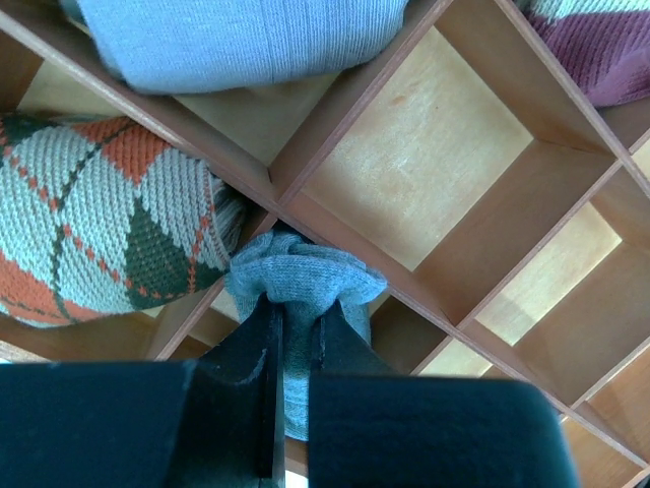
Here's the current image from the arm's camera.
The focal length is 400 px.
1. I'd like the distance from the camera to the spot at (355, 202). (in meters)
0.162 m
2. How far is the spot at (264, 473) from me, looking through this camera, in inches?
2.8 in
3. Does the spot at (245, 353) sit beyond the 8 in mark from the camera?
No
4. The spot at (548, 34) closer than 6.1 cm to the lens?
No
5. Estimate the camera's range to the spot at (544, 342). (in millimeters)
196 mm
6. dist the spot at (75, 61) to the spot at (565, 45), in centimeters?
12.6 cm
